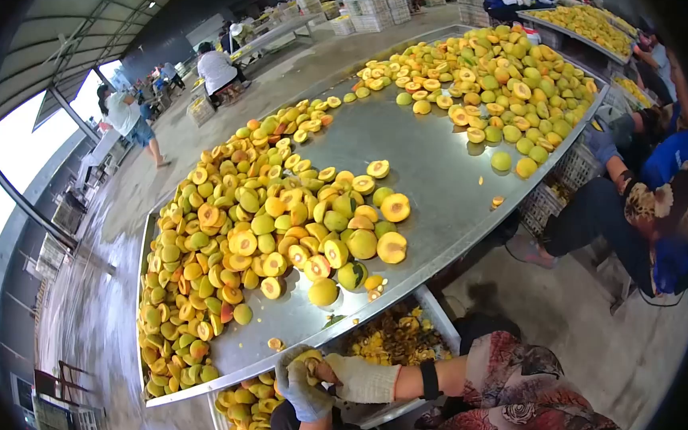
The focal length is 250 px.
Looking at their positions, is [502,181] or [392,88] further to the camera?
[392,88]

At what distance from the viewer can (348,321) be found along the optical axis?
17.02 inches

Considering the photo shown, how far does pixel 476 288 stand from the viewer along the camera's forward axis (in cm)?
74.8

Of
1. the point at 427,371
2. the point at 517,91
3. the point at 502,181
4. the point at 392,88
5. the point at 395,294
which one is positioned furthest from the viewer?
the point at 392,88

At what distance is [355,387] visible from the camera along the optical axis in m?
0.290

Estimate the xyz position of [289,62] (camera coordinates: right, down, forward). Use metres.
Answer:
(-0.776, -2.220, 3.007)

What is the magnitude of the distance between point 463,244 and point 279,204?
0.452 m

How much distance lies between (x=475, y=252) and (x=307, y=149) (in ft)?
2.322

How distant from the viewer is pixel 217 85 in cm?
258.2

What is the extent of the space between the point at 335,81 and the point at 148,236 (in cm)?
129.7

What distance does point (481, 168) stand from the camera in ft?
1.870

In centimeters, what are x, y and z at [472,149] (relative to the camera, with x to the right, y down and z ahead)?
(36.8, -18.7, 61.5)

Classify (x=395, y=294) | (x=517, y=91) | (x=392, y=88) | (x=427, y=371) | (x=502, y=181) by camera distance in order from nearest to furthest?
(x=427, y=371)
(x=395, y=294)
(x=502, y=181)
(x=517, y=91)
(x=392, y=88)

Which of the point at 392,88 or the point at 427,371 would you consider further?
the point at 392,88

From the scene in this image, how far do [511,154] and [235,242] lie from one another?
80.3cm

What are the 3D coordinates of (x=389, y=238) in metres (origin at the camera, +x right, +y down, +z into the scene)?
(0.097, 0.049, 0.520)

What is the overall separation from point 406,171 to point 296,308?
45.0cm

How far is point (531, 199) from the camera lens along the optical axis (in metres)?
0.715

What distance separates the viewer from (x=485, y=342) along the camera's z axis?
0.286 m

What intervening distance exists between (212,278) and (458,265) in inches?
30.74

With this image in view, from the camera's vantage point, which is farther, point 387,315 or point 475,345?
point 387,315

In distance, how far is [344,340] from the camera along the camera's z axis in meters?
0.787

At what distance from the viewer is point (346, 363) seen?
322mm
